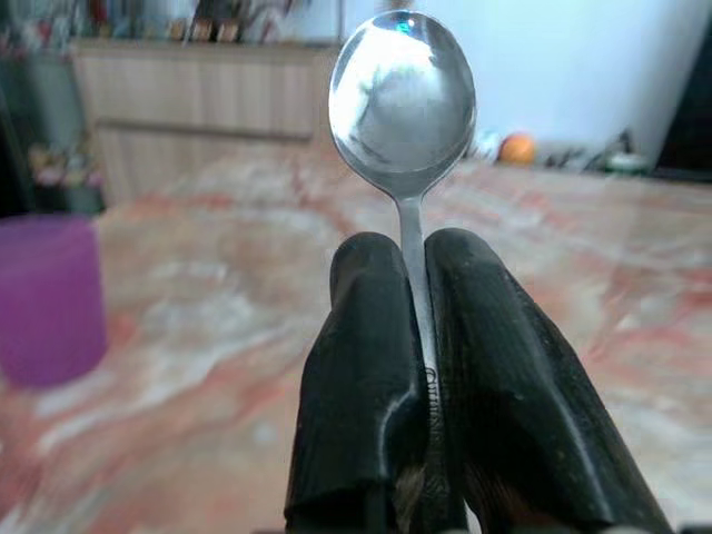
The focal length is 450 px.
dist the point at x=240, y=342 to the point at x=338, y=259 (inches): 9
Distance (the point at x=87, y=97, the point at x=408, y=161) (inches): 47
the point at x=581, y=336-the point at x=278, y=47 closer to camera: point at x=581, y=336
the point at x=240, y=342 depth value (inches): 12
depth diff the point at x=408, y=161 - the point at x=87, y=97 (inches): -37
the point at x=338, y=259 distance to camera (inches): 4
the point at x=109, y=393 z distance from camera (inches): 10
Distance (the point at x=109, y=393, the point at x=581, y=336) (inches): 13
